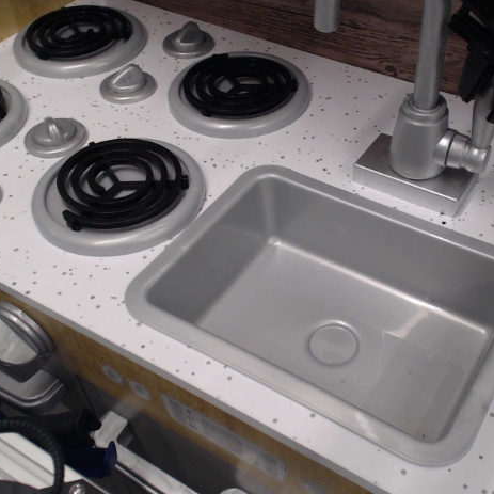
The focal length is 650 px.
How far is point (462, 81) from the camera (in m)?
0.446
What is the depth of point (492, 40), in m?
0.414
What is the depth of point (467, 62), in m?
0.429
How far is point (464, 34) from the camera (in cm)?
42.8
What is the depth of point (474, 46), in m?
0.416
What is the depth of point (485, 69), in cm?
44.7
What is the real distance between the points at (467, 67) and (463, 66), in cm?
0.3
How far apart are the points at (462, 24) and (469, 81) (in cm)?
3.9
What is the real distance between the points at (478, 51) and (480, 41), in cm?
0.7
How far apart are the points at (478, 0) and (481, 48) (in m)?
0.029
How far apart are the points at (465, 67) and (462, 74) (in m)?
0.007
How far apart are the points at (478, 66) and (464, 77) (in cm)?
1.7
